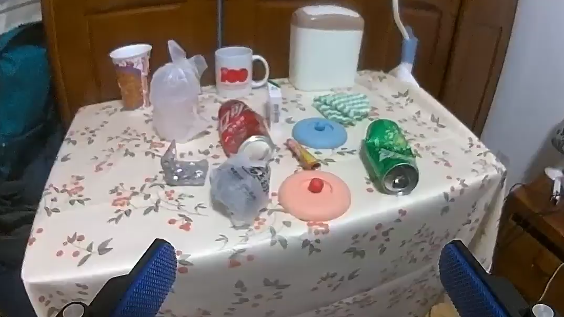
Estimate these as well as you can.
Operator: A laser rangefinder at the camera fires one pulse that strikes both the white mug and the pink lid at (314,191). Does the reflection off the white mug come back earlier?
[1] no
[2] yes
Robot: [1]
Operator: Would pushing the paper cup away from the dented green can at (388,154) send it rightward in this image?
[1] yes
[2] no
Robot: [2]
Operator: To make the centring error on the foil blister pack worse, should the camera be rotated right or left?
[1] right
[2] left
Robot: [1]
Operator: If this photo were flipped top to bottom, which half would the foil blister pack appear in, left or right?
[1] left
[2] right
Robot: [1]
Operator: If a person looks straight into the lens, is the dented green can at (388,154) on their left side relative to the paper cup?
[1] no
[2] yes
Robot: [2]
